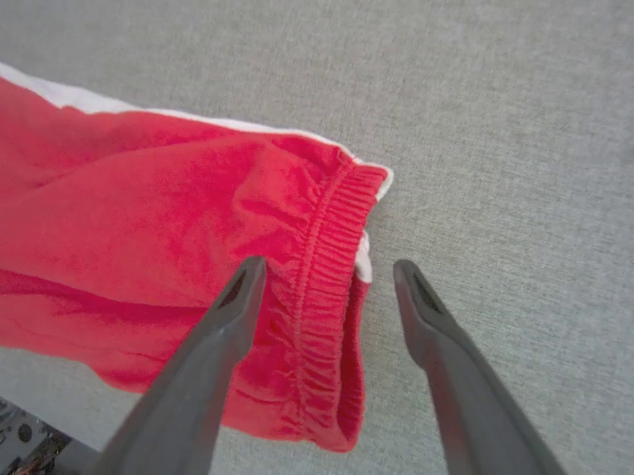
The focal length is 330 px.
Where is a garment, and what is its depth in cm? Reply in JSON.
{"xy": [126, 217], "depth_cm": 13.8}
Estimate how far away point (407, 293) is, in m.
0.095
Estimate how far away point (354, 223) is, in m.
0.113
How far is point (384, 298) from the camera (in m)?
0.141
